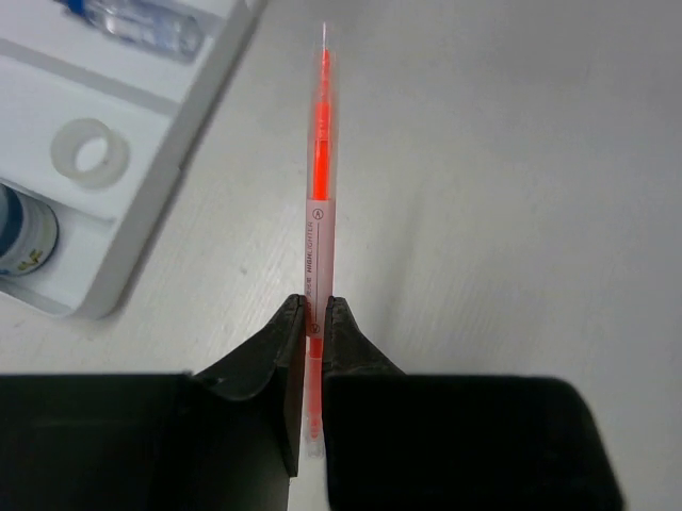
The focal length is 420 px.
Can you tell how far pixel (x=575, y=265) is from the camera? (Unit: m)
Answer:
Around 0.308 m.
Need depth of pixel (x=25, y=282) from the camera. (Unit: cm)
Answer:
Around 32.0 cm.
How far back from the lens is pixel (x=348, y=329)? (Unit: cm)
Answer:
Close to 10.7 cm.
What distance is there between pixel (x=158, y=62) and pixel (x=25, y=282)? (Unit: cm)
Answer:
Around 20.7 cm.
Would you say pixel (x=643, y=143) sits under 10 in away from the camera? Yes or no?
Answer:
no
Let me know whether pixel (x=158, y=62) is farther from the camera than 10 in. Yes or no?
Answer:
yes
